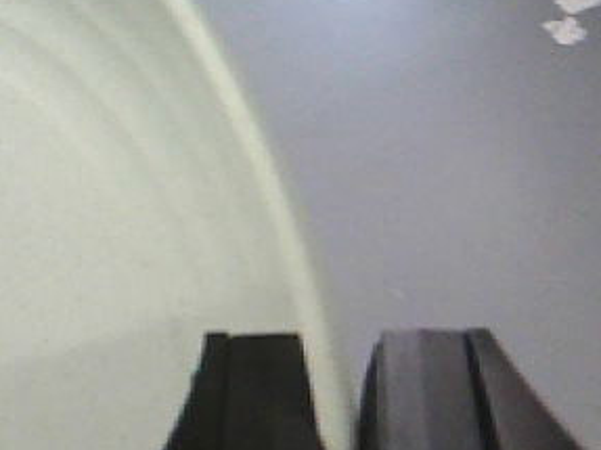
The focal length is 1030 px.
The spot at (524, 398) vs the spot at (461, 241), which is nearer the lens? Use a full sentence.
Comparing the spot at (524, 398) and the spot at (461, 241), the smaller distance from the camera belongs to the spot at (524, 398).
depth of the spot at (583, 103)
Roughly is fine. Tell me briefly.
The depth at the spot at (583, 103) is 5 feet.
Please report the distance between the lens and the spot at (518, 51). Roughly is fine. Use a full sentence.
The image puts the spot at (518, 51) at a depth of 5 feet.
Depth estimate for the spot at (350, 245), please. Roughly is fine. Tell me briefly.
The depth at the spot at (350, 245) is 5 feet.
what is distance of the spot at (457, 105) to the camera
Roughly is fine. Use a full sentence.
The image puts the spot at (457, 105) at a depth of 5 feet.
